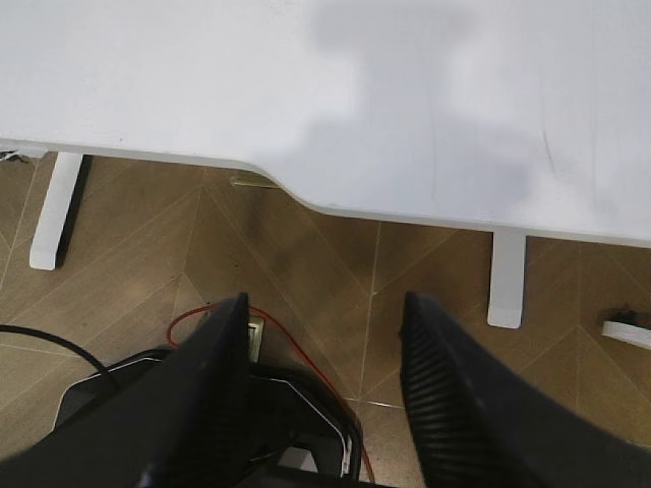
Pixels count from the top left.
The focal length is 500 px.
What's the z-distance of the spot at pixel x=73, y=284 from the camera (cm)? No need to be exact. Approximately 115 cm
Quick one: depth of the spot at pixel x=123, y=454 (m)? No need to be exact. Approximately 0.06 m
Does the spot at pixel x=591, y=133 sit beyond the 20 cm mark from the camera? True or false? True
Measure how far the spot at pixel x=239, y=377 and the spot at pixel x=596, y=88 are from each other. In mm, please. Approximately 301 mm
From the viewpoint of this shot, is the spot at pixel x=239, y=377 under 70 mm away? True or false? False
